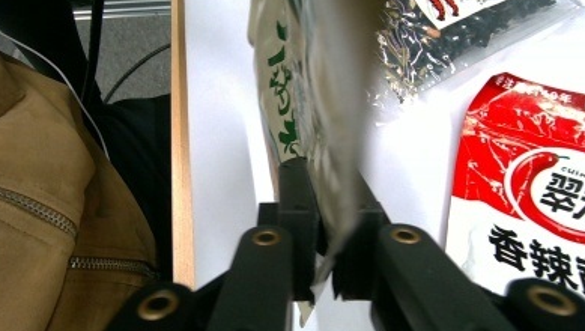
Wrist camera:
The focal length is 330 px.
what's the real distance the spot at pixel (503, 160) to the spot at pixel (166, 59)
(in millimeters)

1084mm

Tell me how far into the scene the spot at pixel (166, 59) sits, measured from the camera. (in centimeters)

108.1cm

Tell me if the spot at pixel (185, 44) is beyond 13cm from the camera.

yes

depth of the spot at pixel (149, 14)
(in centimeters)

116.3cm

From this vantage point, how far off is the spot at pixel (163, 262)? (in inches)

10.6in

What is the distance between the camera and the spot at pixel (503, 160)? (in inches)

9.0in

